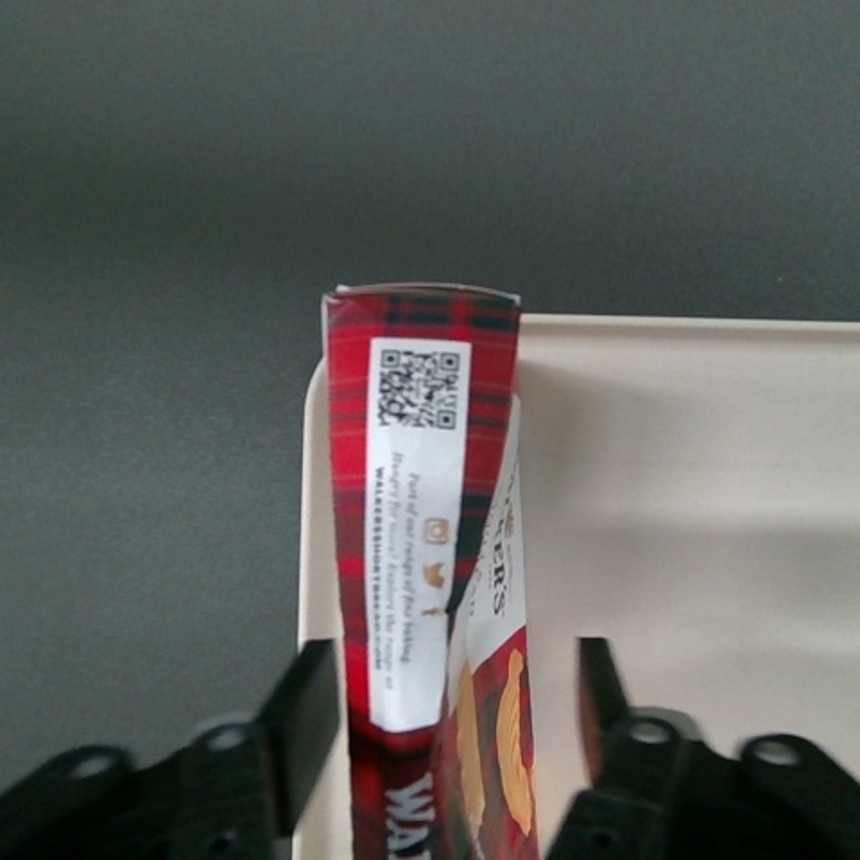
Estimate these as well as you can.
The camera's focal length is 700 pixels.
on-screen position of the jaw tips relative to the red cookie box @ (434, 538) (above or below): below
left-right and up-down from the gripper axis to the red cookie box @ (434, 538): left 1 millimeter, up 38 millimeters
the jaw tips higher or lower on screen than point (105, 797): higher
